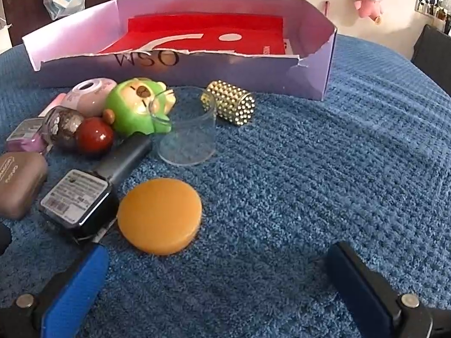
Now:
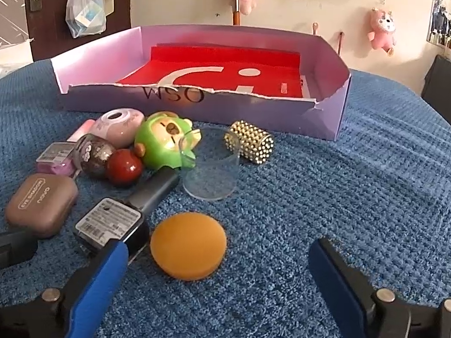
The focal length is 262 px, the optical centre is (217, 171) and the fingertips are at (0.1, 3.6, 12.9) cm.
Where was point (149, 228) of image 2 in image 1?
[119, 198]
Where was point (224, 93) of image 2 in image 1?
[200, 53]
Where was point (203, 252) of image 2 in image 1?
[177, 223]
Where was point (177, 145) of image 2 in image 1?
[148, 108]
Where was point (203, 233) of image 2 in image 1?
[177, 202]
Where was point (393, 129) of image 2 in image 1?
[383, 91]
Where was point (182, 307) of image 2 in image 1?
[156, 285]
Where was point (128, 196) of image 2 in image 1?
[97, 166]
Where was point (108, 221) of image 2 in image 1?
[73, 194]
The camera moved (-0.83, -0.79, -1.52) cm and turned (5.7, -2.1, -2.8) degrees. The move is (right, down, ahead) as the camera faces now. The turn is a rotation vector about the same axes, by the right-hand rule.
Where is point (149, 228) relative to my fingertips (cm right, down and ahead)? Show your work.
Same point in image 1: (119, 198)
Lens distortion: too large to triangulate
Estimated depth ≈ 15.2 cm
Right of the camera ≈ -4.1 cm
Down from the camera ≈ 3.4 cm
Offset = (right, down, depth) - fingertips = (-4.1, 3.4, 15.2) - (0.1, 3.6, 12.9) = (-4.2, -0.2, 2.3) cm
Between the fingers? no
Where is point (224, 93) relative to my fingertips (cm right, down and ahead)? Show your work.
Same point in image 1: (200, 53)
Lens distortion: too large to triangulate
Estimated depth ≈ 21.8 cm
Right of the camera ≈ 0.6 cm
Down from the camera ≈ -6.8 cm
Offset = (right, down, depth) - fingertips = (0.6, -6.8, 21.8) - (0.1, 3.6, 12.9) = (0.5, -10.4, 8.9) cm
Between the fingers? no
